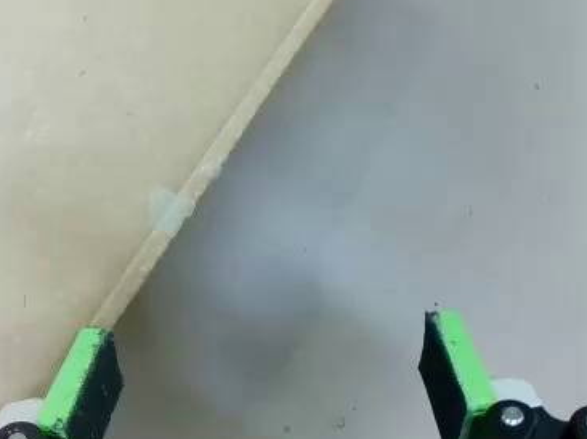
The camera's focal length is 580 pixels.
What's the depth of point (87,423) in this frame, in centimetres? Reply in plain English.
The distance from the camera to point (87,423) is 11.2 centimetres.
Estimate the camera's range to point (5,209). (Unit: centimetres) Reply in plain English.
The range from the camera to point (5,209) is 13.0 centimetres.
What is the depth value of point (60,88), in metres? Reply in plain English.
The z-distance from the camera to point (60,88) is 0.132 metres.
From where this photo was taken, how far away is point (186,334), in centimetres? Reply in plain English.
Point (186,334) has a depth from the camera of 25.3 centimetres.
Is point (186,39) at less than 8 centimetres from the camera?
No
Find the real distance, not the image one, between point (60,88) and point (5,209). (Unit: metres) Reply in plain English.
Measured point to point, point (60,88) and point (5,209) are 0.033 metres apart.
